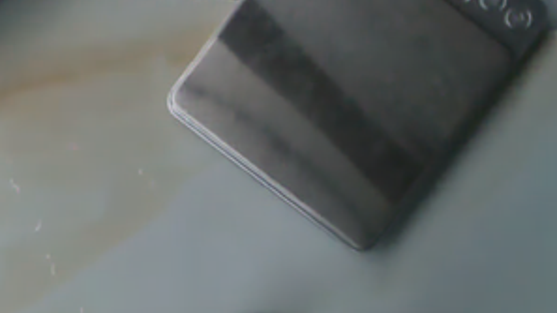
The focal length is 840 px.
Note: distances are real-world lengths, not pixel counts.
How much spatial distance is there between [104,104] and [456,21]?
0.149 meters

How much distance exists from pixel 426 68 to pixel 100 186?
143 mm

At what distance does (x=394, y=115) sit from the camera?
0.342 metres

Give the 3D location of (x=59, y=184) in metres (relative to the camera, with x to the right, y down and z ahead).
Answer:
(-0.093, 0.012, 0.357)

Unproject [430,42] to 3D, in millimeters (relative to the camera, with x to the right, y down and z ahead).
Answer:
(61, -46, 344)

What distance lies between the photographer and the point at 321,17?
0.346m

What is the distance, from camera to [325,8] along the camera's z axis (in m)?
0.346

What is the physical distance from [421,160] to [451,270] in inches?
1.92

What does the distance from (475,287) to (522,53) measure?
9.7 cm

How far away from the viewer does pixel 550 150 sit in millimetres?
353

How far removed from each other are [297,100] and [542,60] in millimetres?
104

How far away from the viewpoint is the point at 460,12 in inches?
13.60

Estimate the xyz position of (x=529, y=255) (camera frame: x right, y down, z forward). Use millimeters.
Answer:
(104, 41, 349)

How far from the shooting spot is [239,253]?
35.2 cm

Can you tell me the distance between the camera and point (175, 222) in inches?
13.95

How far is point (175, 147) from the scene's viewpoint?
0.357 meters

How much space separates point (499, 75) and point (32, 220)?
20.1cm

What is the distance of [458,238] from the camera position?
0.351 metres
